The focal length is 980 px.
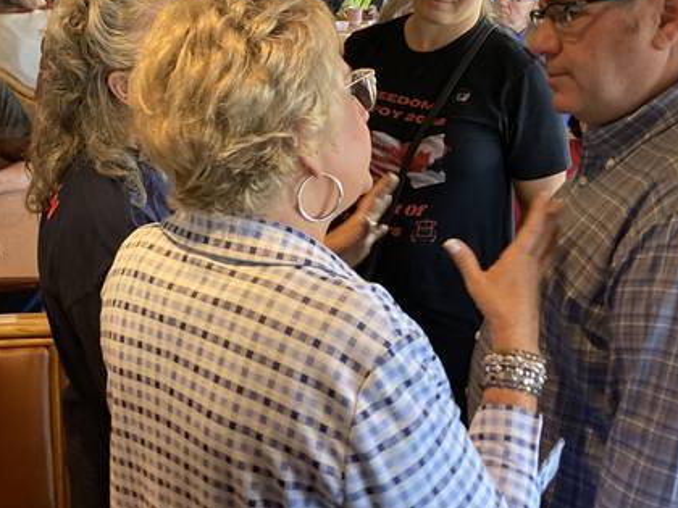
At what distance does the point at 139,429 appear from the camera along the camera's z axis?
3.27 ft

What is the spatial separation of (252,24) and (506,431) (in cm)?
50

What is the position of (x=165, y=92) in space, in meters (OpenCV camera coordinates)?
(-0.17, -0.16, 0.95)

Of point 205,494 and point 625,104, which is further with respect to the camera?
point 625,104

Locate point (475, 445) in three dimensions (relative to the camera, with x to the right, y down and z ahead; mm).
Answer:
(141, 201, 1067)

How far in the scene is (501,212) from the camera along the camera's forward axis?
2045mm

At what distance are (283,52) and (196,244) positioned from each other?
204 millimetres

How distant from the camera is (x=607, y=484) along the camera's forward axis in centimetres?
115

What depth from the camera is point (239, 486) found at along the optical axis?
909 millimetres

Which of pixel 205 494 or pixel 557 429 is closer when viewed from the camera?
pixel 205 494

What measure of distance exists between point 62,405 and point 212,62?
1080 millimetres

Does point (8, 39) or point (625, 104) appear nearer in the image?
point (625, 104)

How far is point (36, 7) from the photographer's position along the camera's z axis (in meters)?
4.04

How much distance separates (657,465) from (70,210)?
30.9 inches

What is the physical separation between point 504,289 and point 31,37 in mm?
3038

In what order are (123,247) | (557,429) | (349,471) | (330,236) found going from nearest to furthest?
(349,471), (123,247), (557,429), (330,236)

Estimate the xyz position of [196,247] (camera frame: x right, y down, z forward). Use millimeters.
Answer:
(-139, -6, 945)

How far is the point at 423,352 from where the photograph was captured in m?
0.91

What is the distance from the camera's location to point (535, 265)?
3.86 feet

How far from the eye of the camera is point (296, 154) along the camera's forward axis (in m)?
0.95

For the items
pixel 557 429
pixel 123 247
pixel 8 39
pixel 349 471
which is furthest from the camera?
pixel 8 39

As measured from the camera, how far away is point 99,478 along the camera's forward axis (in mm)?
1615

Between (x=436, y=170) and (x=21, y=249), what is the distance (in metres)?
1.18
